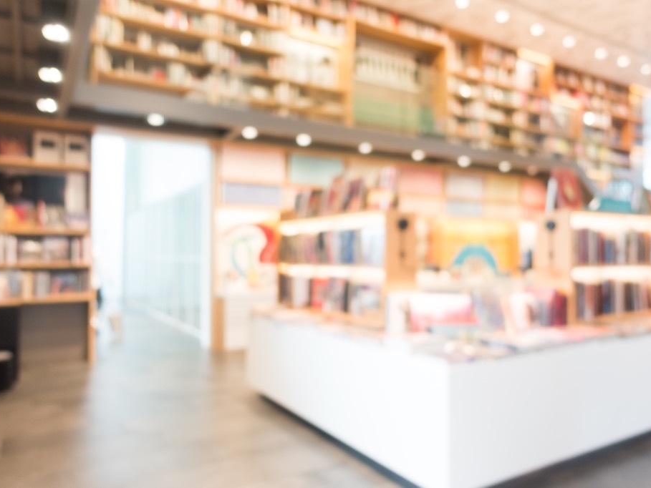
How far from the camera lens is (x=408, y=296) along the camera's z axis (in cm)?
315

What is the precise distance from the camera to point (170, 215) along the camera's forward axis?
8881 mm

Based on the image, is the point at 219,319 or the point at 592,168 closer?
the point at 219,319

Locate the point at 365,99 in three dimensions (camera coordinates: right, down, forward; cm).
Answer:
(62, -222, 742)

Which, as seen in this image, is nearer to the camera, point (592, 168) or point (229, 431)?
point (229, 431)

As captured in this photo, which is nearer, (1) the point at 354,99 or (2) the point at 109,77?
(2) the point at 109,77

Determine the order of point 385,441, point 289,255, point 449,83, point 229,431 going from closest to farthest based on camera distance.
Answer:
point 385,441 → point 229,431 → point 289,255 → point 449,83

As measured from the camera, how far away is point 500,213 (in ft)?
31.0

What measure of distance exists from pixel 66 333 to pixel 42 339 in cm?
25

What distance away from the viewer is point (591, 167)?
1014 cm

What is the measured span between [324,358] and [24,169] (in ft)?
15.3

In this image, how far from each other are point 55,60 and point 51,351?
11.3 ft

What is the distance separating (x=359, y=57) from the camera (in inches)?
305

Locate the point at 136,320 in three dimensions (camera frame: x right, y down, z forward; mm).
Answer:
(-3640, 1469, 9402)

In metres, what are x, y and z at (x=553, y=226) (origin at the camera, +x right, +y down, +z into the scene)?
(1.60, -0.12, 3.38)

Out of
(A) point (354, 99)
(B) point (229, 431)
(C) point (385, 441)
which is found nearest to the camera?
(C) point (385, 441)

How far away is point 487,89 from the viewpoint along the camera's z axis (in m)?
9.15

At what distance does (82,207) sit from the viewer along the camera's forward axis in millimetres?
5957

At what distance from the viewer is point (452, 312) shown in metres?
3.10

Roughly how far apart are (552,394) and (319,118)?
5.38 m

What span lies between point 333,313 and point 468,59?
755 centimetres

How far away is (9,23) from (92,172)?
246cm

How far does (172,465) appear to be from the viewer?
2919 millimetres
